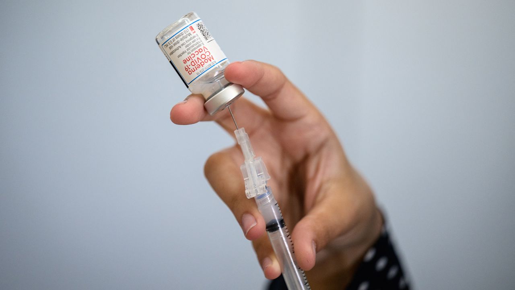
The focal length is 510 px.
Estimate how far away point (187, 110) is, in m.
0.23
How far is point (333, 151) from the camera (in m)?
0.32
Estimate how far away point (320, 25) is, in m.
0.44
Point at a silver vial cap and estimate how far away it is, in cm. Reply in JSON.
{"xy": [223, 98], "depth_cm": 23.7}
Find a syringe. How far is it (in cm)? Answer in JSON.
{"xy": [268, 212], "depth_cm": 24.6}
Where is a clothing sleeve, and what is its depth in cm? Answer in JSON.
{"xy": [371, 269], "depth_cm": 32.3}
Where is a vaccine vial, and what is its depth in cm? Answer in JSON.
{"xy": [198, 61], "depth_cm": 22.9}
